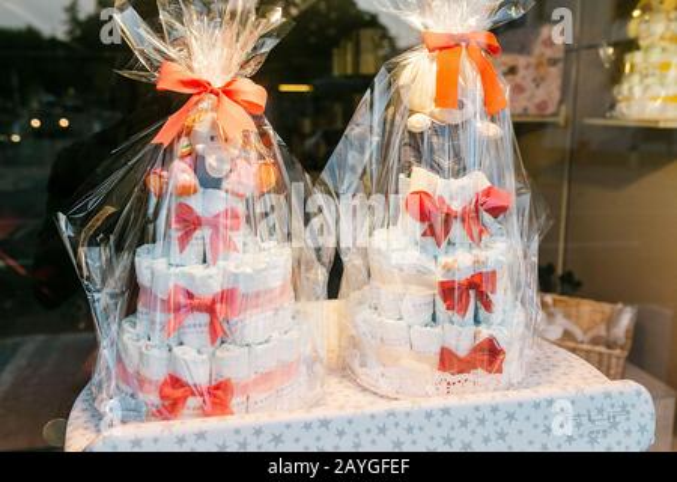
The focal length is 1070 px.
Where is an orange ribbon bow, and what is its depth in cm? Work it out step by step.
Location: (226, 95)
Edges: (157, 88), (265, 107)
Span in the image = sqrt((265 - 157)^2 + (107 - 88)^2) = 110 px
True span: about 13.4 cm
Distance = focal length * true span / span in the image = 1070 * 13.4 / 110 = 130.3 cm
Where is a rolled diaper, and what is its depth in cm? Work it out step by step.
Location: (291, 372)
Edges: (291, 408), (292, 330)
Span in the image = sqrt((292 - 291)^2 + (408 - 330)^2) = 78 px
True span: about 9.6 cm
Distance = focal length * true span / span in the image = 1070 * 9.6 / 78 = 131.7 cm
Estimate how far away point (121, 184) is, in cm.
136.4
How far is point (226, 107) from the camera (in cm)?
128.7
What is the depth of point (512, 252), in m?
1.37
